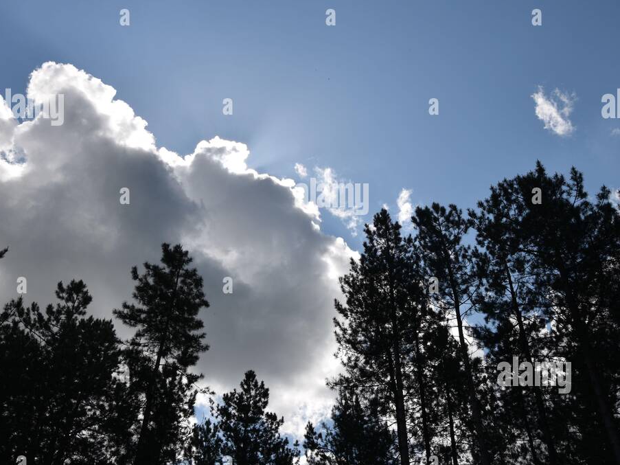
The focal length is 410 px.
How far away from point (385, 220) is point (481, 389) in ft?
28.4

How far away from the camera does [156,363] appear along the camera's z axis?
18717 millimetres

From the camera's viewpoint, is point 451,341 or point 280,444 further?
point 280,444

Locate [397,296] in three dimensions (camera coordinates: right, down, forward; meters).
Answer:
(3.89, 2.82, 18.03)

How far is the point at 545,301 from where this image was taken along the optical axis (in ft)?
49.8

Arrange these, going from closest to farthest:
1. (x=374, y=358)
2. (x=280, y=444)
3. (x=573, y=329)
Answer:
(x=573, y=329) → (x=374, y=358) → (x=280, y=444)

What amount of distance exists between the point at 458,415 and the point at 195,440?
13.1 m

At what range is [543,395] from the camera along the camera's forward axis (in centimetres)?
1693

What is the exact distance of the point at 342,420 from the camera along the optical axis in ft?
71.2

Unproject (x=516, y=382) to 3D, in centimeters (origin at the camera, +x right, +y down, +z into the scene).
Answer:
(877, 635, 1704)

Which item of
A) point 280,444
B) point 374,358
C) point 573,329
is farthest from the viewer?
point 280,444

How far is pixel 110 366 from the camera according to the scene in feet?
60.2

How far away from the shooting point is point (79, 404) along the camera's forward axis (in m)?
17.6

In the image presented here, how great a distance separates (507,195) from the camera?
56.6 ft

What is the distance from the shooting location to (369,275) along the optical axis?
1861 cm

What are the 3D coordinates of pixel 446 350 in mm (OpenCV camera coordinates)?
(5844, 5017, 17281)

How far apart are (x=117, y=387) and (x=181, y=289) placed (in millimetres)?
4942

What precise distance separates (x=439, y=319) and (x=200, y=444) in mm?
14367

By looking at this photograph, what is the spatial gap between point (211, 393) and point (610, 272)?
17.2m

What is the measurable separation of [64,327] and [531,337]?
2010cm

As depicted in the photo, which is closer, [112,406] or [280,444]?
[112,406]

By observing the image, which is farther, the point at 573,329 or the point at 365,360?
the point at 365,360

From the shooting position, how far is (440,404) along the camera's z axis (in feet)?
60.2
